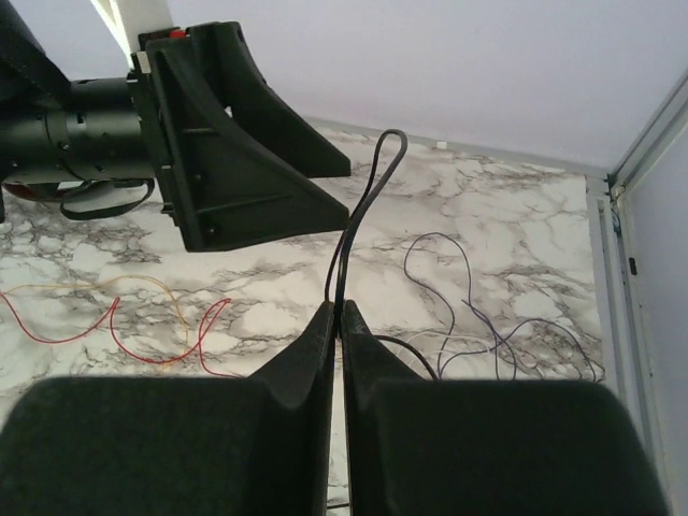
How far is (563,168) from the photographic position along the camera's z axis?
26.43 inches

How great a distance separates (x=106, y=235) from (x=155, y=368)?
0.723ft

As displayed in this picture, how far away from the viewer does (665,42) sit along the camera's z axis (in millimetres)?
520

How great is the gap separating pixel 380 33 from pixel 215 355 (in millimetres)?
492

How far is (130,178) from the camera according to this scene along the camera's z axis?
23.5 centimetres

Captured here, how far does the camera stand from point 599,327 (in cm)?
50.4

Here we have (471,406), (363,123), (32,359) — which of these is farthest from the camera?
(363,123)

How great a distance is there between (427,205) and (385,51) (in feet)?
0.782

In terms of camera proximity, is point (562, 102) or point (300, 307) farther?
point (562, 102)

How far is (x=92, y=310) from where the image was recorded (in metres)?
0.514

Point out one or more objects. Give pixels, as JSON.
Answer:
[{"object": "black wire", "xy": [370, 199]}]

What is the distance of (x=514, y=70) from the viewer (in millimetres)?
596

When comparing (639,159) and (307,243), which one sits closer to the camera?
(307,243)

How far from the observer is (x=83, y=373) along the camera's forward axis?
46.9 cm

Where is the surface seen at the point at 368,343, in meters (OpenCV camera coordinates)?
(0.005, 0.020, 0.103)

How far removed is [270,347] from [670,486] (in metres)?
0.455

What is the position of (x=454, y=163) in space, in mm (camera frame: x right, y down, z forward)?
(170, -151, 663)

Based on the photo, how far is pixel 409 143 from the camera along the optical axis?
0.693 m
